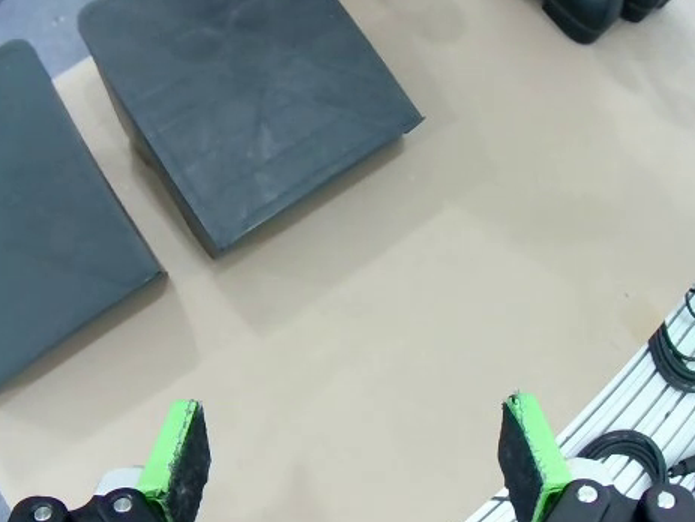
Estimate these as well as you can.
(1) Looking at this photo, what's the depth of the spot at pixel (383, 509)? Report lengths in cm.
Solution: 42.9cm
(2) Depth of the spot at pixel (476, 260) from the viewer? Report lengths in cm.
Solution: 50.0cm
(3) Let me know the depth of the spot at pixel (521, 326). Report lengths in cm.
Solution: 48.7cm
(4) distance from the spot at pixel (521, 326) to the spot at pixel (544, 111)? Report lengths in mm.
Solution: 243mm
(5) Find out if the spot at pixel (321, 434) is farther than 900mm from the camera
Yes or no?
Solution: no
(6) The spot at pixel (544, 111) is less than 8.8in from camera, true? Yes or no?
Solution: no
